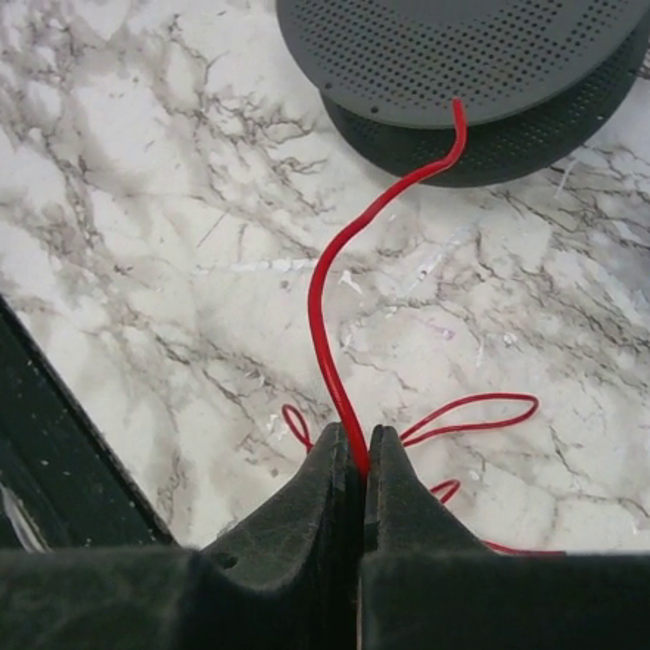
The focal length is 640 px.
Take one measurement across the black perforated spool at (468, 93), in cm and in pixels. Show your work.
Actual size ≈ 16.5 cm
Endpoints: (320, 93), (627, 93)
Size in the image = 627 - 320 = 307 px
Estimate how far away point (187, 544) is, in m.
0.36
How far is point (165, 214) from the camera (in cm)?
41.2
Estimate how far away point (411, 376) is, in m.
0.35
